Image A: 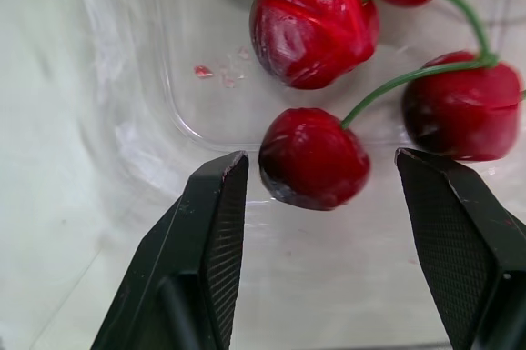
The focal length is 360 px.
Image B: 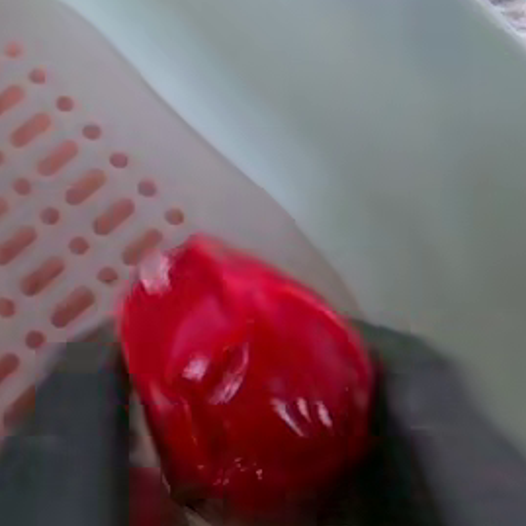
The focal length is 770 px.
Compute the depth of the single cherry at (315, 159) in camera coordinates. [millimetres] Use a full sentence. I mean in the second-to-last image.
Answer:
The camera depth at the single cherry at (315, 159) is 92 mm.
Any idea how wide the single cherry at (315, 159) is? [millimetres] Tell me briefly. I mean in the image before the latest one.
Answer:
The single cherry at (315, 159) has a width of 31 mm.
